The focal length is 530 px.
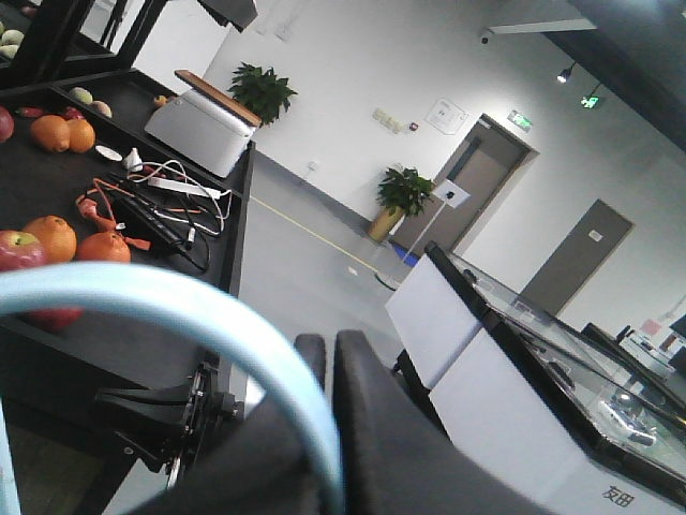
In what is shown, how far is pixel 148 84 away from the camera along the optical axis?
287.2 centimetres

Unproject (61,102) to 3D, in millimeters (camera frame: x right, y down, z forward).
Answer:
(-872, -435, 1718)

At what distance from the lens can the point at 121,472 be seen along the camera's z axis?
33.07 inches

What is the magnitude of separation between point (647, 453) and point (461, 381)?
0.80 m

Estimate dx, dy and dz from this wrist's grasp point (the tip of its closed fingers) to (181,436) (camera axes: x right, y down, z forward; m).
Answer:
(-0.123, 0.133, 0.316)

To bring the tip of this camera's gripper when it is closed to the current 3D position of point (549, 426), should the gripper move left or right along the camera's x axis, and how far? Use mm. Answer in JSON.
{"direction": "right", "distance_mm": 794}

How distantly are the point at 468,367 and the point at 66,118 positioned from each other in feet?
6.45

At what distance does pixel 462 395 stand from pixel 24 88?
2.10 m

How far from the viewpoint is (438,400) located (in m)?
2.60

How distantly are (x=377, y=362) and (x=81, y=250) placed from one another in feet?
3.37

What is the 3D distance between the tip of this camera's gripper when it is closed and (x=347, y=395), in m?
0.03

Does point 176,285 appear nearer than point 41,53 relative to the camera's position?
Yes

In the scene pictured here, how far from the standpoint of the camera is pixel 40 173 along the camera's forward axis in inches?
51.23

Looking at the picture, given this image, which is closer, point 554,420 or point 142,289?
point 142,289

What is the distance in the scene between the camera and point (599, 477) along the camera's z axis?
5.992 feet

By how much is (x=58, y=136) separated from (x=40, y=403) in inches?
34.66

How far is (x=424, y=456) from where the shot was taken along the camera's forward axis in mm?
70

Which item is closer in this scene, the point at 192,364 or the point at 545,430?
the point at 192,364

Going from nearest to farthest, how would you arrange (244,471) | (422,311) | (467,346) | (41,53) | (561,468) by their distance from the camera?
(244,471)
(41,53)
(561,468)
(467,346)
(422,311)

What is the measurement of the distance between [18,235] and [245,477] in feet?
3.11

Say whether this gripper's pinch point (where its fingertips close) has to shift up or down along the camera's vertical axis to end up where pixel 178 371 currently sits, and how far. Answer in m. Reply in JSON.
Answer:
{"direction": "down", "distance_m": 0.211}

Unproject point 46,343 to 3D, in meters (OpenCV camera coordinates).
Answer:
(-0.393, 0.147, 0.735)

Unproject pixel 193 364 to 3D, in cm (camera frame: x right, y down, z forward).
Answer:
(-25.8, 23.8, 99.1)

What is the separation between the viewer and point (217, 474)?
6.6 centimetres

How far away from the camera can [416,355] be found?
296.5cm

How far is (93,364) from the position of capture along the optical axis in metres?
0.76

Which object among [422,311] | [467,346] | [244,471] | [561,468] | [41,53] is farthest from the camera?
[422,311]
